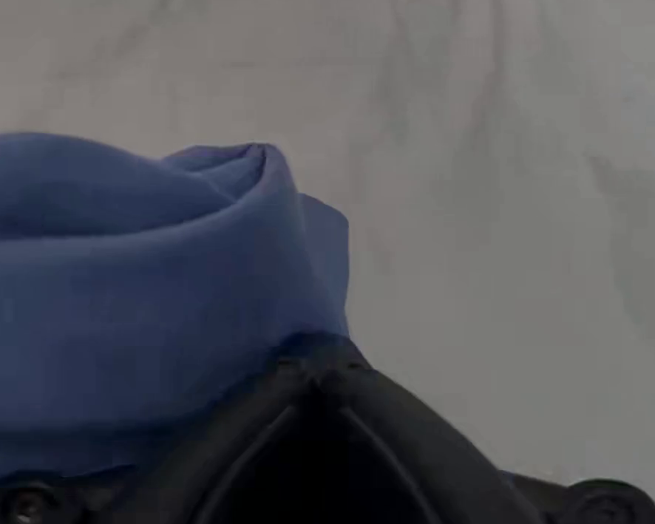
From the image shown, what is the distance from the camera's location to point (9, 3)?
121 mm

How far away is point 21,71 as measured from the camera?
0.117 m

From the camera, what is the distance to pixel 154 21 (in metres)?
0.140

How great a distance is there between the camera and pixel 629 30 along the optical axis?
27.0 cm

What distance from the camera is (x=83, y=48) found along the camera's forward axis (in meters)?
0.127

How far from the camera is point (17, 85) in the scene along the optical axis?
11.5 cm

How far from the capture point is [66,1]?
12.9 centimetres

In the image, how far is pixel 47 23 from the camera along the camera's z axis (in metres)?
0.124
